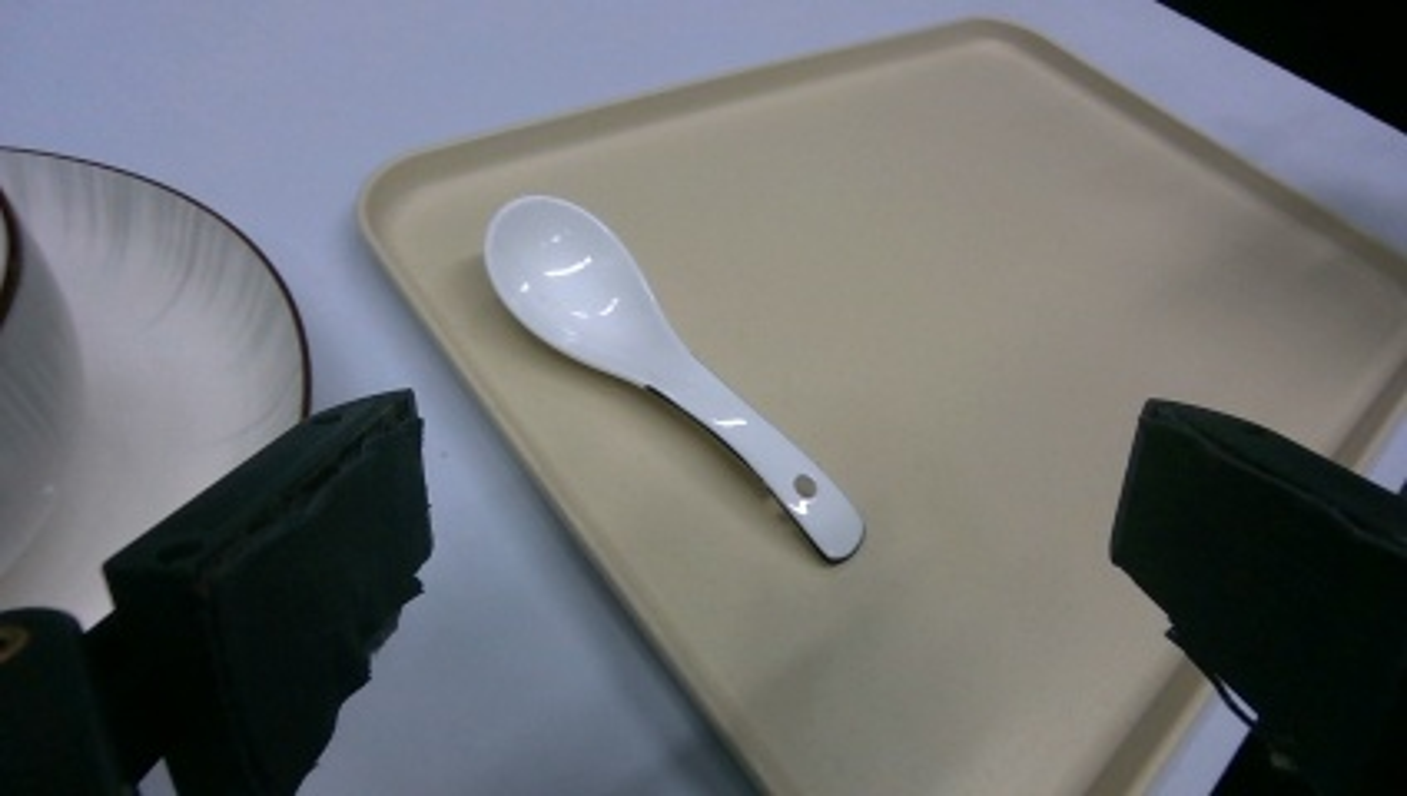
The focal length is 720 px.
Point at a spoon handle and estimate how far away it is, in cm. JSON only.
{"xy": [824, 512], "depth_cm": 18.9}
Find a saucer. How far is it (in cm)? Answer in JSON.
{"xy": [194, 343], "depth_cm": 17.6}
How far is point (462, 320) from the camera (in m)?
0.208
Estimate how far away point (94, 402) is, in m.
0.166
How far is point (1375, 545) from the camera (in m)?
0.057
